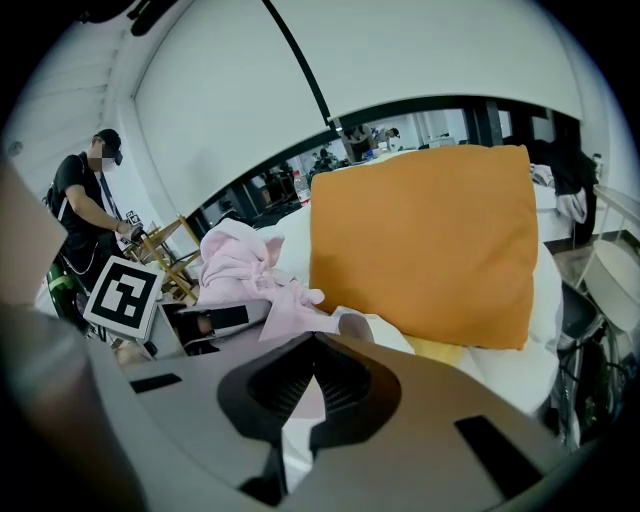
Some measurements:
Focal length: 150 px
Between the spot at (233, 158) and the spot at (237, 228), which is further from where the shot was taken?
Answer:
the spot at (233, 158)
Give the 3D distance separating the spot at (460, 251) and the pink cloth at (235, 261).
Answer:
about 31.3 centimeters
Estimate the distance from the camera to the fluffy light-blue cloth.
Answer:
fluffy light-blue cloth not found
